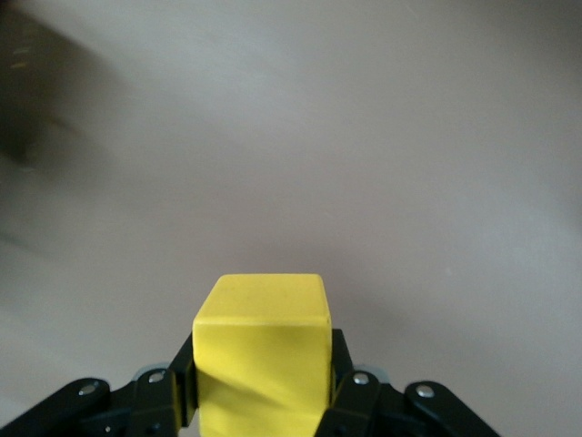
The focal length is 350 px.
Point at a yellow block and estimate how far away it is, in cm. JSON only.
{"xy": [261, 330], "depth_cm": 12.7}
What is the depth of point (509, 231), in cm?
44.8
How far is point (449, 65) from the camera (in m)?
0.42
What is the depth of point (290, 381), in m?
0.13
